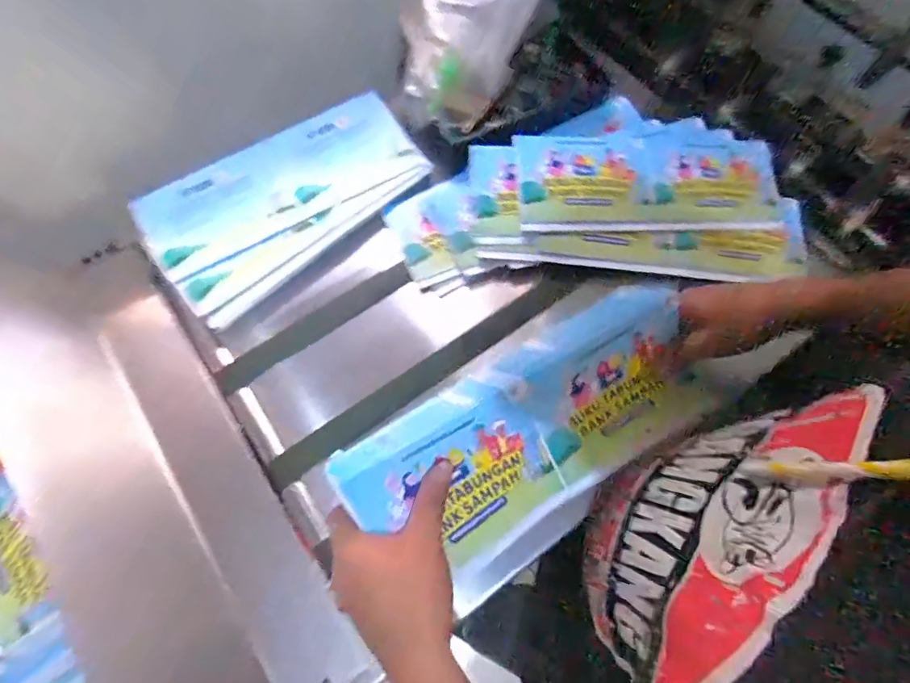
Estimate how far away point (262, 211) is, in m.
0.55
